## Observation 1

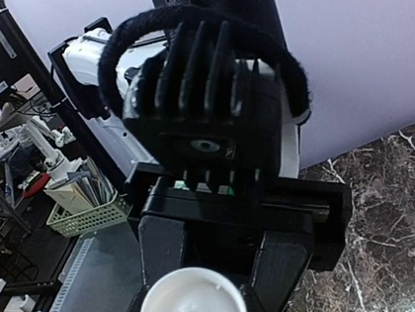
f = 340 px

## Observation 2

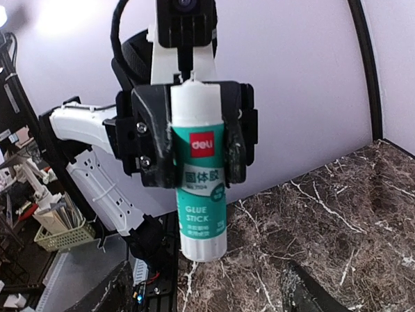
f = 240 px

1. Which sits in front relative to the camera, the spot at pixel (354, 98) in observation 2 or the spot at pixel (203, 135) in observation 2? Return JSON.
{"result": "spot at pixel (203, 135) in observation 2"}
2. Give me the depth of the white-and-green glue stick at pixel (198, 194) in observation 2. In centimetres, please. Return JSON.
{"result_cm": 9.8}
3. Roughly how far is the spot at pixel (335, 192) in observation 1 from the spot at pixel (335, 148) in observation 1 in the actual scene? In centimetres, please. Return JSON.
{"result_cm": 61.4}
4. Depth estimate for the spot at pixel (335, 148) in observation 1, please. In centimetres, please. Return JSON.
{"result_cm": 70.7}
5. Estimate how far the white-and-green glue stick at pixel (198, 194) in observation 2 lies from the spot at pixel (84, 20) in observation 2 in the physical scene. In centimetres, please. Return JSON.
{"result_cm": 61.8}
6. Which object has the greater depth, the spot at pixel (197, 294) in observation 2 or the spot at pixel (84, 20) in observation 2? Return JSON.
{"result": "spot at pixel (84, 20) in observation 2"}
